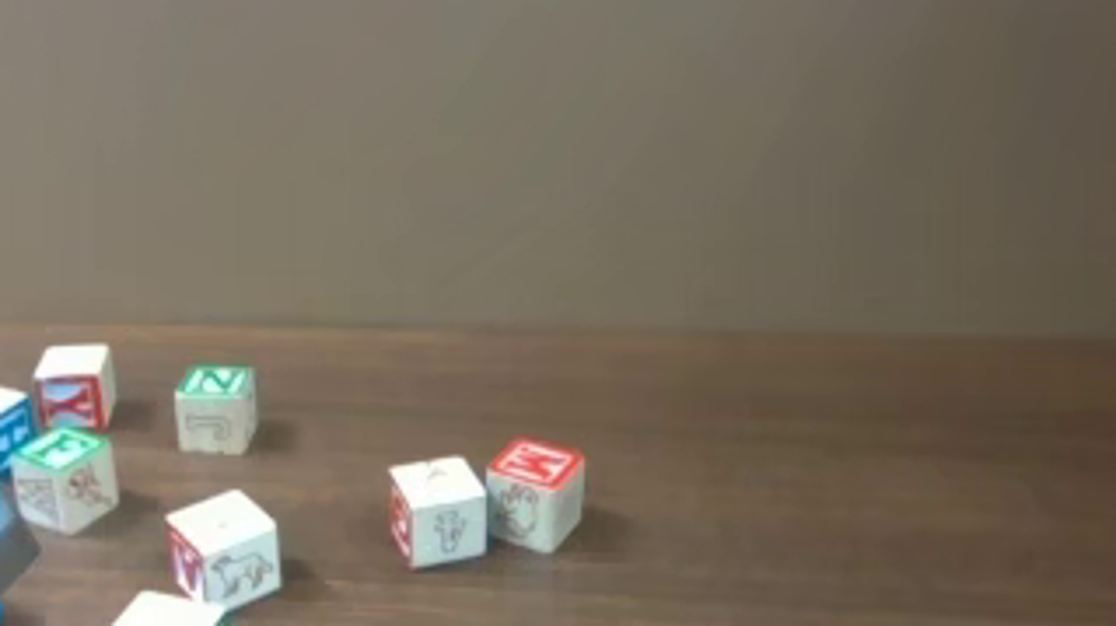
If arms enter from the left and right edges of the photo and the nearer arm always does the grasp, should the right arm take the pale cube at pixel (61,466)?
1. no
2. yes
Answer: 1
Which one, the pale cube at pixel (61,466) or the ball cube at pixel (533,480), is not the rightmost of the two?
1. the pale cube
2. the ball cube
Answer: 1
